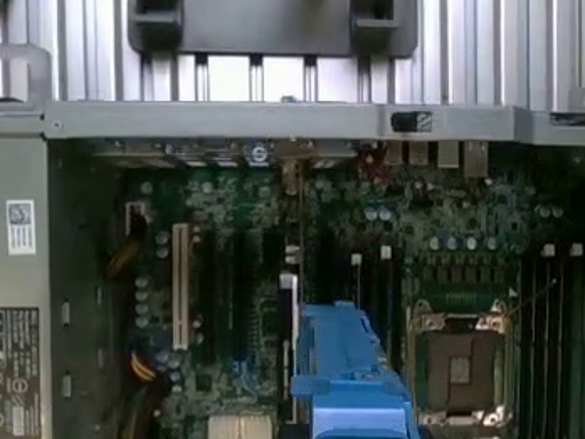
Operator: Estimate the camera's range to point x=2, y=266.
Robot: Somewhere near 12.4 in.
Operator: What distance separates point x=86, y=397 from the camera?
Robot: Depth: 14.5 in.
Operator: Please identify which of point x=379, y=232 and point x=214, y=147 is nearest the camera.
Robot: point x=214, y=147
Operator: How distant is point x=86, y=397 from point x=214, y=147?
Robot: Looks like 6.2 in.
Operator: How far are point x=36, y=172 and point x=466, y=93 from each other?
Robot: Roughly 12.2 in.
